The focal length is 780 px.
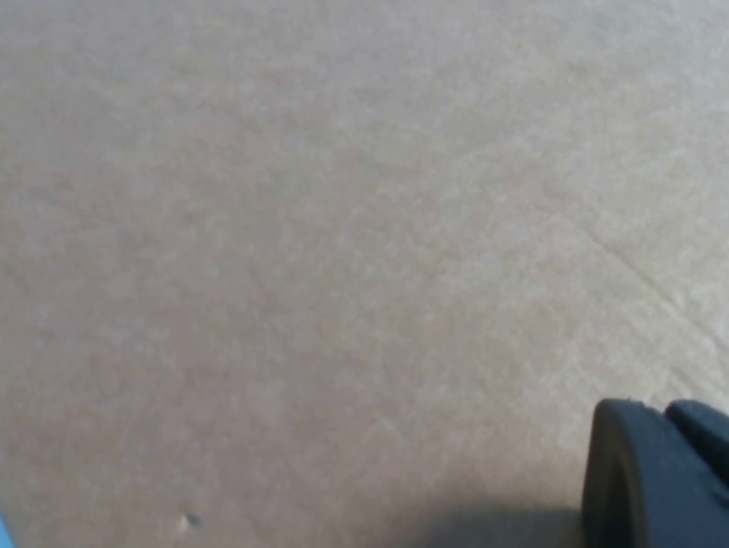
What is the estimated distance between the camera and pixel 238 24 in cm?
18.5

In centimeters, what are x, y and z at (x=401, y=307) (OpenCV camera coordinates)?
(0.7, 0.6, 13.9)

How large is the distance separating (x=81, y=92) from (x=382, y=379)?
0.090 meters

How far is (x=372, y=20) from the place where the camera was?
0.625 feet

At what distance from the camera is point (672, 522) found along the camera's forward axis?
8.2cm

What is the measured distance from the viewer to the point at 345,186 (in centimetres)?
15.6

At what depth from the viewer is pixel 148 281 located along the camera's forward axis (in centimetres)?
13.7

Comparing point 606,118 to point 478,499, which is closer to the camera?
point 478,499

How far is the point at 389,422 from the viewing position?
125 millimetres

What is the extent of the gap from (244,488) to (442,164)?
8.0 cm

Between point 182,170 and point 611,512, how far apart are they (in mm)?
99

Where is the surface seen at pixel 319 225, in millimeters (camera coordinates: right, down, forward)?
(-8, -9, 149)

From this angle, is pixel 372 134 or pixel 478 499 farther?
pixel 372 134

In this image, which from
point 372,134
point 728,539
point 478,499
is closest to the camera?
point 728,539

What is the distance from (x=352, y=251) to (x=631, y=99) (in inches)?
3.21

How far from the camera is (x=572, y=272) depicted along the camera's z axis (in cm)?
14.9

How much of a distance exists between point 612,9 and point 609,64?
0.078 ft

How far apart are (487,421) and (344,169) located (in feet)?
0.196

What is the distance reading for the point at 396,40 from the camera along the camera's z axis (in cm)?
18.6

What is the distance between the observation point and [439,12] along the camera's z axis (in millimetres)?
196

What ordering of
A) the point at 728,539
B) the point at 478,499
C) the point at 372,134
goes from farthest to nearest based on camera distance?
the point at 372,134 > the point at 478,499 > the point at 728,539

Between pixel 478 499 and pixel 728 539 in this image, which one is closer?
pixel 728 539

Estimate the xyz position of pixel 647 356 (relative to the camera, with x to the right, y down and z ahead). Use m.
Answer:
(0.049, 0.014, 0.138)
